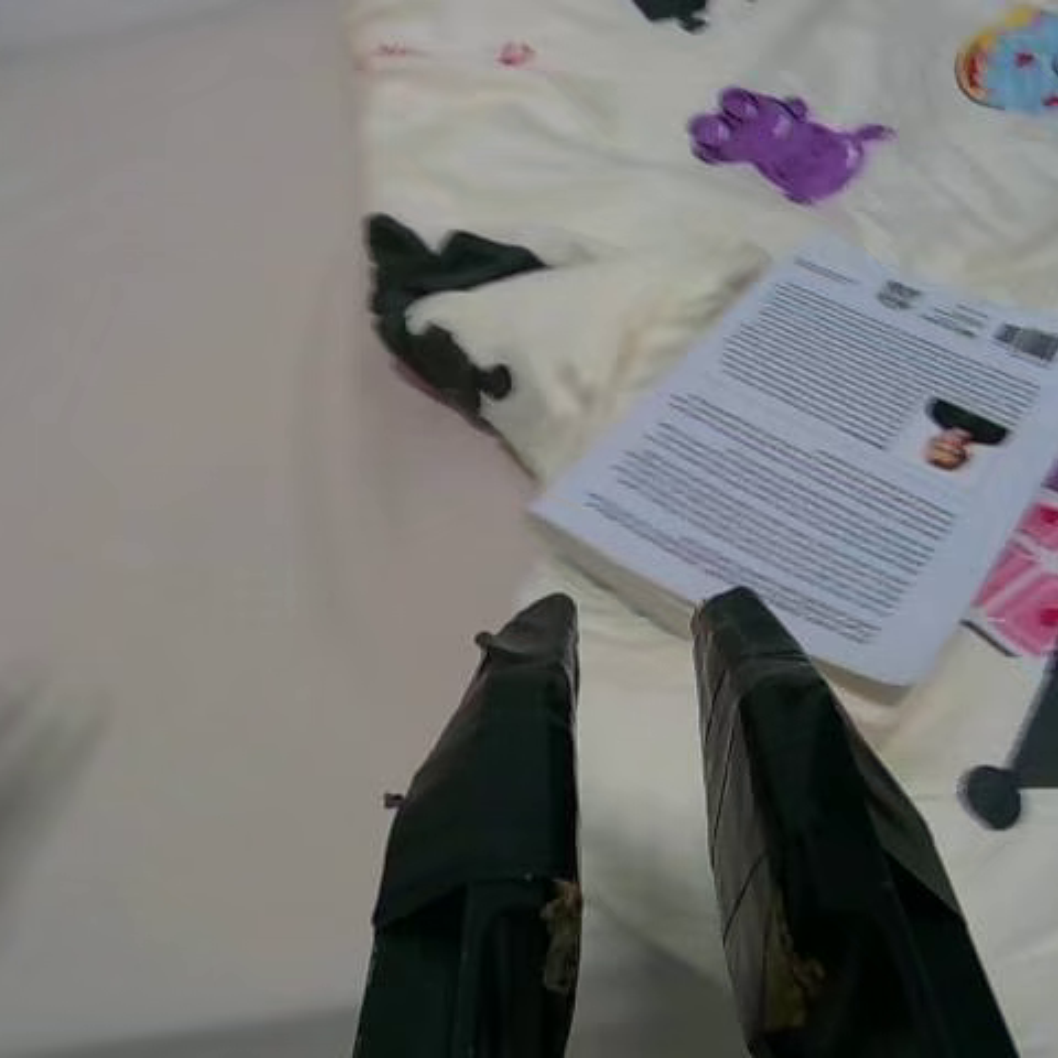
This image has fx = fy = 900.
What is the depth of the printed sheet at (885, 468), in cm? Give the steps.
Real size ≈ 13.8 cm
Endpoints: (693, 349), (1006, 543)
Size in pixels = √((1006 - 693)² + (543 - 349)²) = 368 px
Distance from the camera = focal length · real size / size in pixels = 900 · 13.8 / 368 = 33.8 cm
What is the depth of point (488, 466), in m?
0.450
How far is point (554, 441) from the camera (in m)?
0.395
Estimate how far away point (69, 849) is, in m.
0.370
